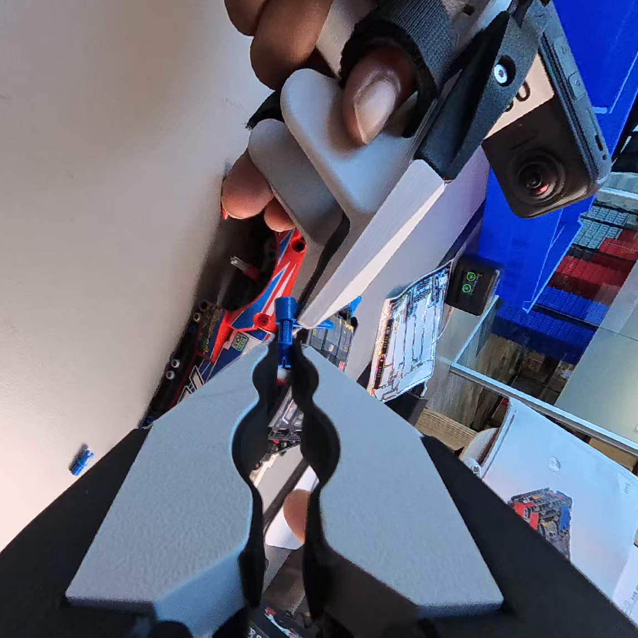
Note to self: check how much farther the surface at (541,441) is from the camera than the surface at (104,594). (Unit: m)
0.489

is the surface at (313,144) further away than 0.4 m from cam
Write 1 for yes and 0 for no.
0

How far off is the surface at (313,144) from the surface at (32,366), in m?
0.161

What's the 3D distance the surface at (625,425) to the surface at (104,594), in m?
4.702

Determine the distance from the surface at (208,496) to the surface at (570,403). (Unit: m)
4.698

